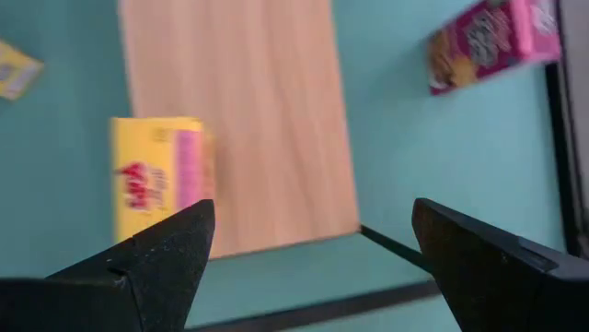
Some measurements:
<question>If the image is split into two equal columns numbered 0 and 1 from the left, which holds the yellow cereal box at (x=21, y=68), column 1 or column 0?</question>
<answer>Column 0</answer>
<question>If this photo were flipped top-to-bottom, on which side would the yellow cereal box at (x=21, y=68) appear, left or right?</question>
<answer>Left</answer>
